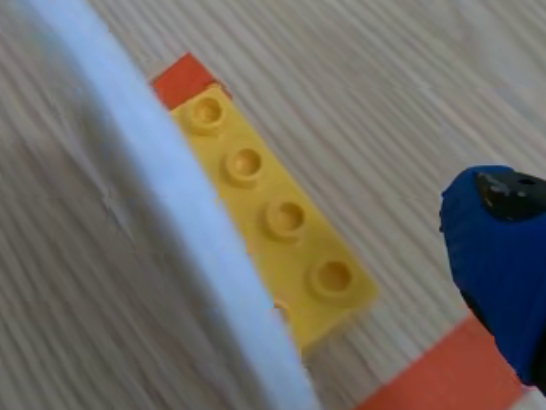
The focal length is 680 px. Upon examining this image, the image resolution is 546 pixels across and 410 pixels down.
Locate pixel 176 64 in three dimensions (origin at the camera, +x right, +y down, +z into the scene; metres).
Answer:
(-0.027, -0.040, 0.188)

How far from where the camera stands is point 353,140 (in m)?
0.18

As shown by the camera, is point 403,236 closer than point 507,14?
Yes

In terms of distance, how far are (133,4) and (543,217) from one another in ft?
0.48

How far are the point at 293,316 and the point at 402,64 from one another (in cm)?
8.2

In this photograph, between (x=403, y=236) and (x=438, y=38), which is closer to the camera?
(x=403, y=236)

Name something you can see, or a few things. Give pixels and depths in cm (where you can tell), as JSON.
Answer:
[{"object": "card", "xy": [159, 231]}, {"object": "yellow brick", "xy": [271, 224], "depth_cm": 14.4}]

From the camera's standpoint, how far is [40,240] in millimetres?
170

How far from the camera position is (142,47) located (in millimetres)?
191

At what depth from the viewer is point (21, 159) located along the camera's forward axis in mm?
179

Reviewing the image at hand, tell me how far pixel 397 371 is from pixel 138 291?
6.3cm

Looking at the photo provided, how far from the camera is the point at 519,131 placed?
17.6cm

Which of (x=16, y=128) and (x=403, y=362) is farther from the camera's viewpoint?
(x=16, y=128)

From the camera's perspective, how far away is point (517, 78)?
0.18m

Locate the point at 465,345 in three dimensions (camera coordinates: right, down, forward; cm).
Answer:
(4.3, 3.2, 15.7)

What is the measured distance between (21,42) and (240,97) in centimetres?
6.9

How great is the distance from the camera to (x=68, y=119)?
0.18 meters

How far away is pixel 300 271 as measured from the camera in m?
0.14
